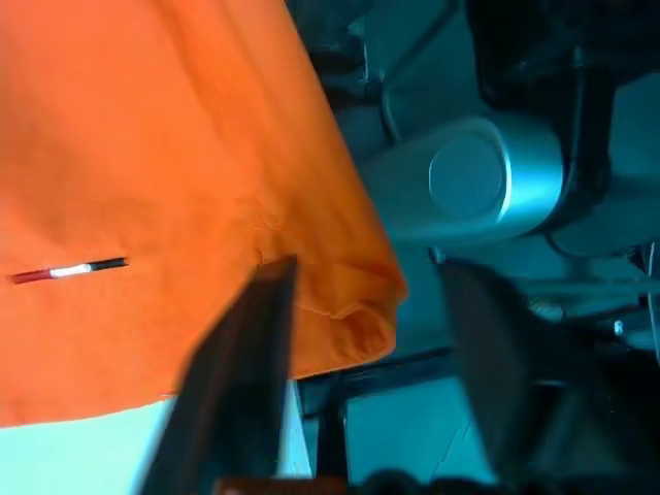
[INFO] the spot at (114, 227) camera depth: 13.1 cm
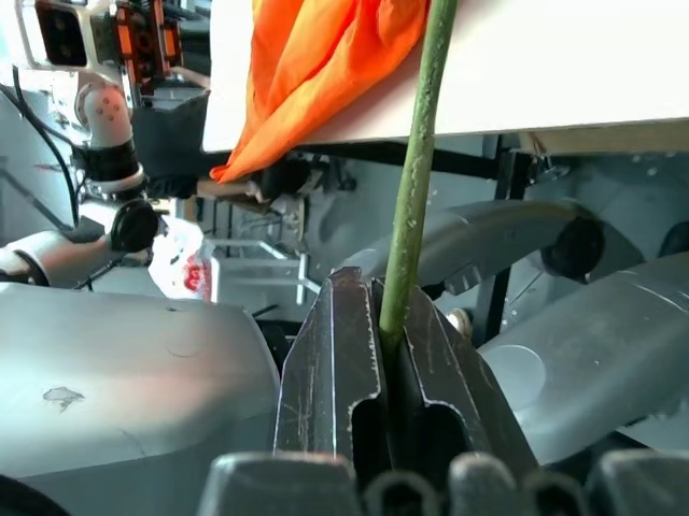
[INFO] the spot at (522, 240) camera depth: 55.9 cm
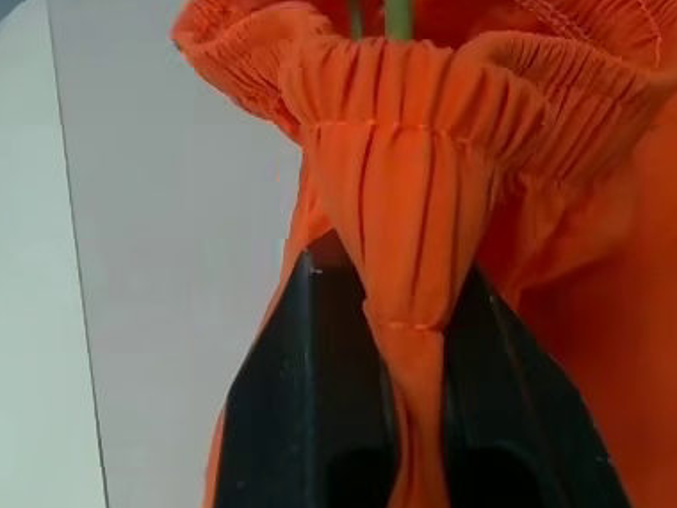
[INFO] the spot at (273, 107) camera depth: 8.9 cm
